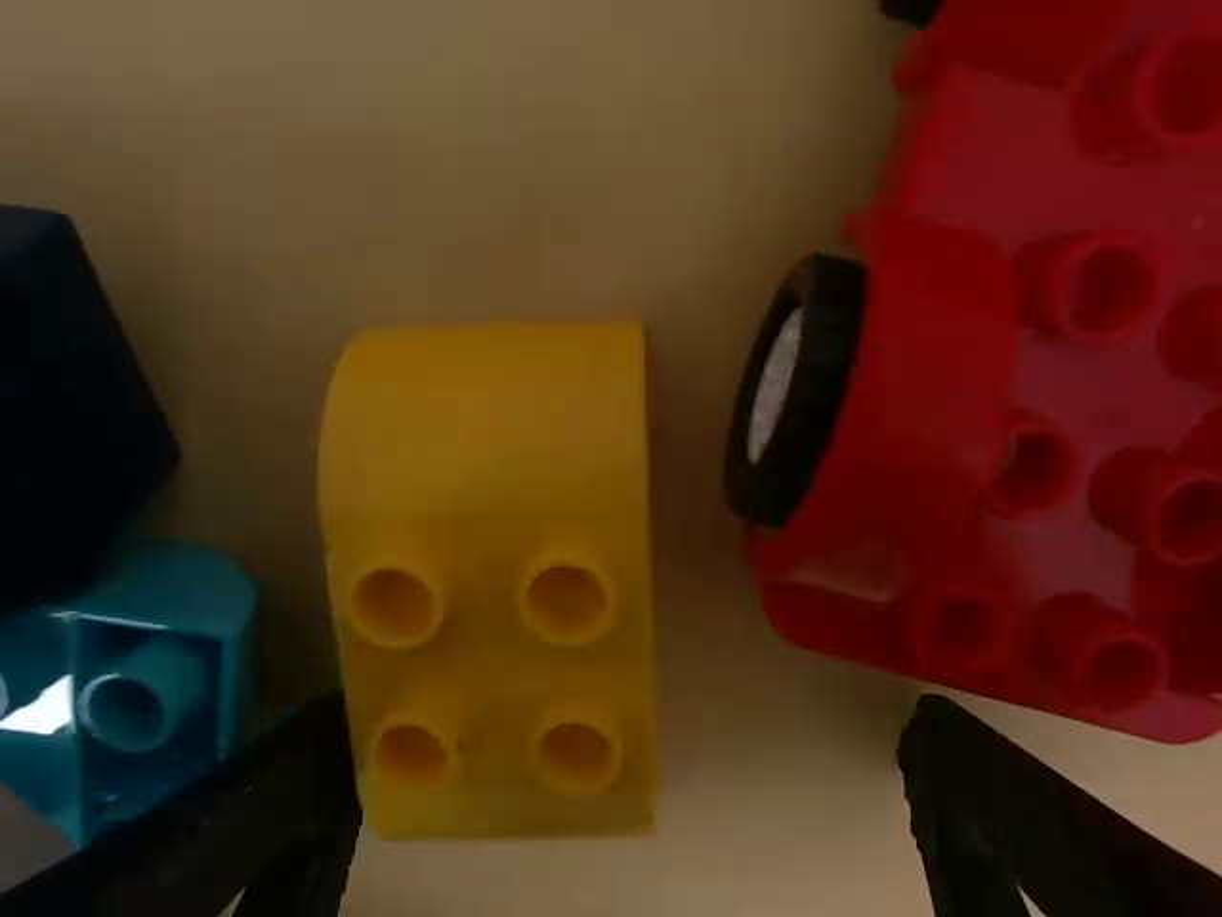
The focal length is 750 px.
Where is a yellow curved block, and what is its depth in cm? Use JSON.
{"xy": [501, 575], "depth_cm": 7.1}
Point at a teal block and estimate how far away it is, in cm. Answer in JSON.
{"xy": [142, 681], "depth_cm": 7.7}
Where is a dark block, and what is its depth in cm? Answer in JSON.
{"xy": [65, 409], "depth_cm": 7.2}
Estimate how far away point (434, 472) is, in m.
0.070
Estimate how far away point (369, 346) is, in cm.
7.8
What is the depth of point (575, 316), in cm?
8.7
